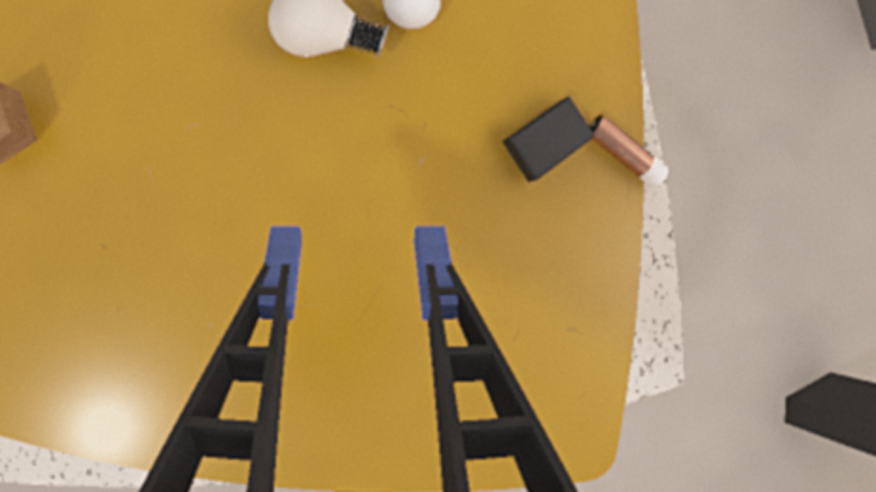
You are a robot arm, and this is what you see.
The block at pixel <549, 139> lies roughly 13 cm from the fingertips.
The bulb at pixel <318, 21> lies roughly 11 cm from the fingertips.
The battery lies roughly 17 cm from the fingertips.
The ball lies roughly 13 cm from the fingertips.
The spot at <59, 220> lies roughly 18 cm from the fingertips.
